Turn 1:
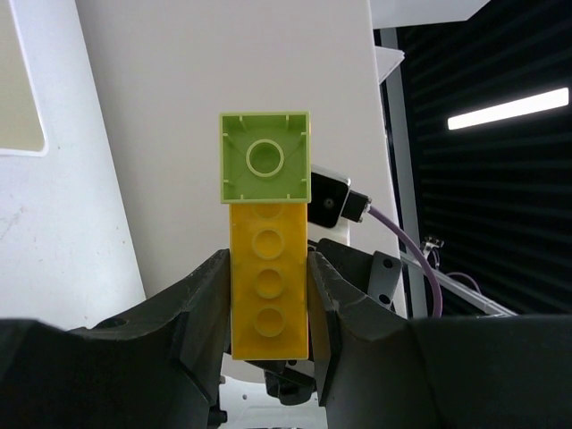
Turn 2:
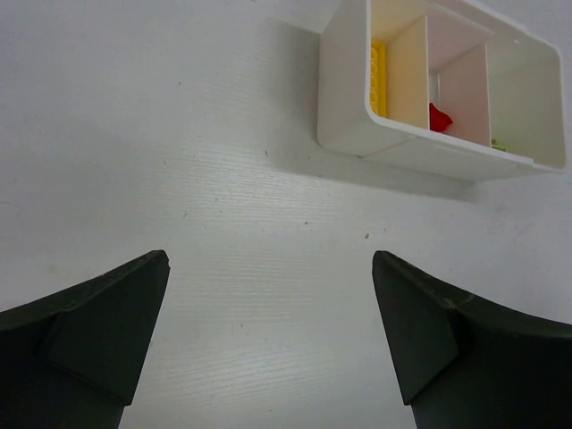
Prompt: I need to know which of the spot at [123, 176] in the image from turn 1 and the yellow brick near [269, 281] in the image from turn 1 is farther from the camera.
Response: spot at [123, 176] in the image from turn 1

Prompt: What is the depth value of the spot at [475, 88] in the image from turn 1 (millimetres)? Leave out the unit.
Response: 3237

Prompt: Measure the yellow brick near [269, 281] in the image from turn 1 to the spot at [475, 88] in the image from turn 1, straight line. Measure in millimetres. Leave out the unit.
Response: 3782

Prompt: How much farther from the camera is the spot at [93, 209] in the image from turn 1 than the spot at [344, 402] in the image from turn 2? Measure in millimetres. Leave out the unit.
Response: 205

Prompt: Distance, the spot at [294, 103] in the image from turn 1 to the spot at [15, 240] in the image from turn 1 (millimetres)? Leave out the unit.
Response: 517

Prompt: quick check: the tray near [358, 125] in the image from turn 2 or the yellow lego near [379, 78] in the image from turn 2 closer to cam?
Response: tray

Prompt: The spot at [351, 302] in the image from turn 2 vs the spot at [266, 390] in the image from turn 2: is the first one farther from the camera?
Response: yes

